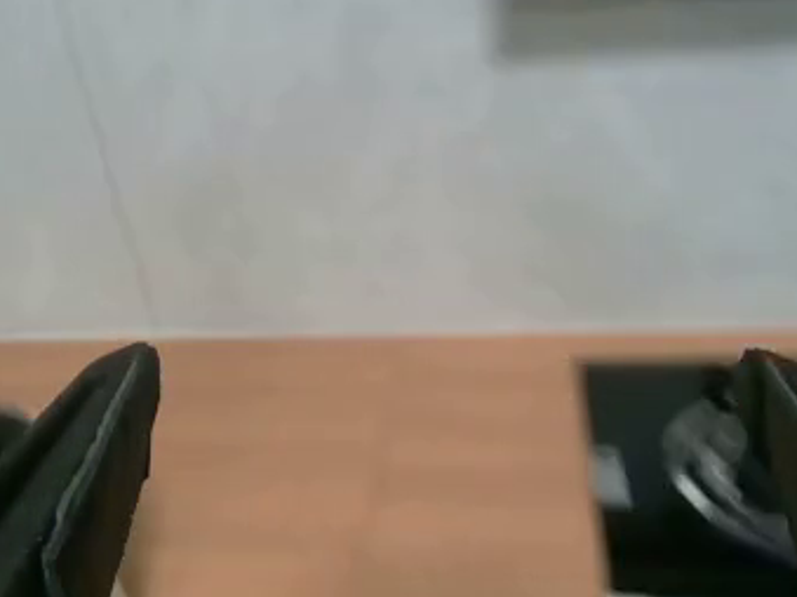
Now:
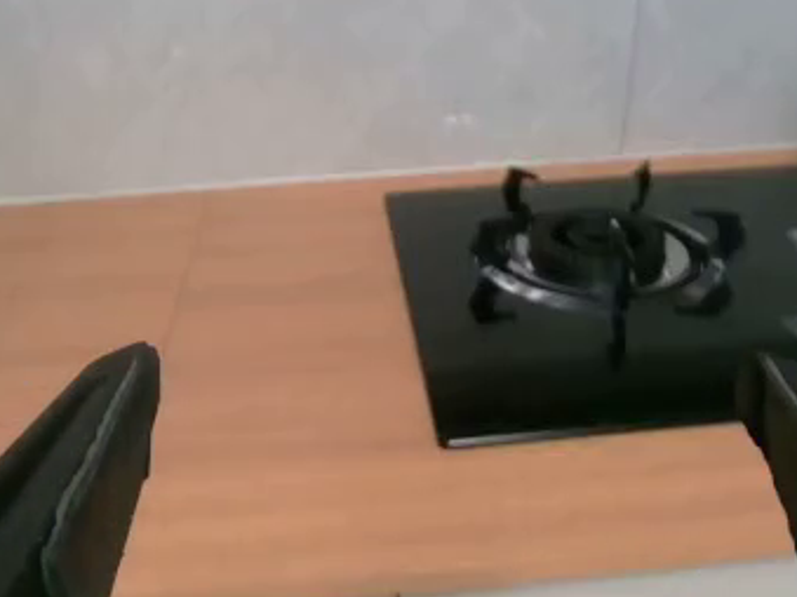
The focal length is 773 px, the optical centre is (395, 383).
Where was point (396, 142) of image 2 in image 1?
[588, 294]
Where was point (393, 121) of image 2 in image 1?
[588, 275]
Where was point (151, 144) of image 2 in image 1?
[353, 287]
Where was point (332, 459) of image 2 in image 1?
out of view
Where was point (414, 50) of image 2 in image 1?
[616, 213]
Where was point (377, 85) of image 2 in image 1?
[575, 243]
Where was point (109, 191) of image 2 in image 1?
[311, 329]
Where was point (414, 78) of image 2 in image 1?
[614, 238]
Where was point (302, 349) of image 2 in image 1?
[487, 562]
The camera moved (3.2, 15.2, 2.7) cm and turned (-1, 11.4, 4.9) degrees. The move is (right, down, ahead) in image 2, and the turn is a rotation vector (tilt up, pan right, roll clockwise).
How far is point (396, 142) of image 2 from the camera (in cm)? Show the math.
Match in image 1: (588, 294)
Lens distortion: small
Corrected for the turn = (588, 294) rotated by (1, -11.4, -4.9) degrees = (422, 274)
Shift in y = 274 - 142 = 132 px
Pixels from centre = 274 - 383 = -109 px
Depth = (focal length * move down - pixels from centre * move ahead) / shift = (773 * 15.2 - (-109) * 2.7) / 132 = (11749.6 - (-294.3)) / 132 = 12043.9 / 132 = 91.2 cm
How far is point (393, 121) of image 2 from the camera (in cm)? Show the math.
Match in image 1: (588, 275)
Lens distortion: small
Corrected for the turn = (588, 275) rotated by (1, -11.4, -4.9) degrees = (421, 255)
Shift in y = 255 - 121 = 134 px
Pixels from centre = 255 - 383 = -128 px
Depth = (focal length * move down - pixels from centre * move ahead) / shift = (773 * 15.2 - (-128) * 2.7) / 134 = (11749.6 - (-345.6)) / 134 = 12095.2 / 134 = 90.3 cm
